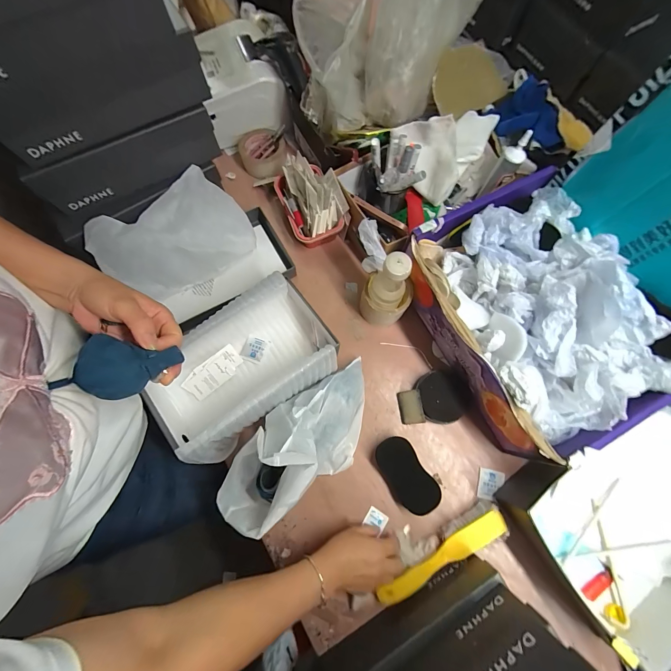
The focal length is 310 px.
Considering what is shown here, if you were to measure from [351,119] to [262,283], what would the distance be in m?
0.377

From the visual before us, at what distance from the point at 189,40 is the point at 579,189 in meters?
0.636

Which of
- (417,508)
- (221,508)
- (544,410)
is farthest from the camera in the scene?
(417,508)

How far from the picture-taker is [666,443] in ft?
1.604

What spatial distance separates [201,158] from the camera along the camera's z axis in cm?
56.2

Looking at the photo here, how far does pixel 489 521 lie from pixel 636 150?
58.7cm

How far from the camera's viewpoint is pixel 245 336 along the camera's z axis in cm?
57.0

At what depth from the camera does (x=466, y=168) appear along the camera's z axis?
24.11 inches

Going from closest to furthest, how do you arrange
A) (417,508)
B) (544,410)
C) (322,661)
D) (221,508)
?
(221,508)
(544,410)
(417,508)
(322,661)

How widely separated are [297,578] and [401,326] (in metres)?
0.428

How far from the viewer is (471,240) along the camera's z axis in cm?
48.7

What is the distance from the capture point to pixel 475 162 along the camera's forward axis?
601 millimetres

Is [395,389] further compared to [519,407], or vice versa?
[395,389]

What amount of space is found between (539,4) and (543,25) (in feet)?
0.130

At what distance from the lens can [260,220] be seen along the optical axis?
2.101 feet

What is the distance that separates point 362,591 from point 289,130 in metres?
0.865

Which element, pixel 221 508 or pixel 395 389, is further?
pixel 395 389

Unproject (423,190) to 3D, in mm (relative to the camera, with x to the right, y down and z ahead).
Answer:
(175, -287, 606)

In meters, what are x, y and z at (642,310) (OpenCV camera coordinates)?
(0.380, -0.031, 0.378)

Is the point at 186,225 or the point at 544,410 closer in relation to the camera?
the point at 544,410

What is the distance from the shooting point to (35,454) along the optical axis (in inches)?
8.75

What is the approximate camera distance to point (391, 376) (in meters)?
0.577

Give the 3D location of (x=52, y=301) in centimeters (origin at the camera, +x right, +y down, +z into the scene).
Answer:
(-30.2, -3.6, 32.6)
